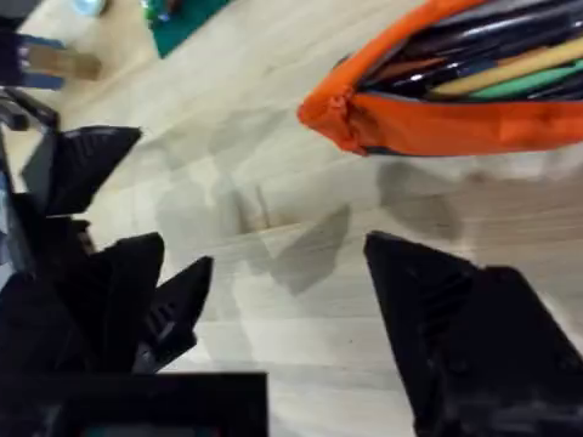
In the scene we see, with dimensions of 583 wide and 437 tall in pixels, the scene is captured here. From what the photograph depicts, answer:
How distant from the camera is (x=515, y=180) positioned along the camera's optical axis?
1.014ft

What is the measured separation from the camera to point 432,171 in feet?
1.118

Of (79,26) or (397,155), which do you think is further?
(79,26)

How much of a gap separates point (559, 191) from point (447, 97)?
94 mm

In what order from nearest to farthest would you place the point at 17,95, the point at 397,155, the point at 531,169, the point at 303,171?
the point at 531,169 < the point at 397,155 < the point at 303,171 < the point at 17,95

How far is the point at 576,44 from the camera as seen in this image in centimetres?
23.8

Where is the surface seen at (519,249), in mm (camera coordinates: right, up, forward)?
(155, -21, 315)

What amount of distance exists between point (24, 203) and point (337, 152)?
0.815 feet

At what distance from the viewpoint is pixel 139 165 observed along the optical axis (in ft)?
1.841

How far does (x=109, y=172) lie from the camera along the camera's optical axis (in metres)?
0.308

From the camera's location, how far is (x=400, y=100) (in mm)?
249

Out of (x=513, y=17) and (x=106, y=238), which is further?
(x=106, y=238)

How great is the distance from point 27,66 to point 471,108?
1.701 feet

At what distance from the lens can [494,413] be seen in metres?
0.102

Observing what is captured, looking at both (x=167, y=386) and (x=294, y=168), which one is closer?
(x=167, y=386)

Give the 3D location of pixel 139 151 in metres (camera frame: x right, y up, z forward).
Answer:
(-0.196, 0.087, 0.557)

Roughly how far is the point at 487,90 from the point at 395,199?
0.113 m

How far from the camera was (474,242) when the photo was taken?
331 millimetres

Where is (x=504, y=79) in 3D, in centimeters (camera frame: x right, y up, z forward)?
(12.3, 8.1, 26.6)

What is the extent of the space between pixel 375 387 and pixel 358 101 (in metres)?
0.261

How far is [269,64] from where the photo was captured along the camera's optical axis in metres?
0.416

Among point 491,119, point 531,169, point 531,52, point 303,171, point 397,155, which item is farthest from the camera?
point 303,171

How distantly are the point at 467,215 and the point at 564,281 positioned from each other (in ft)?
0.237
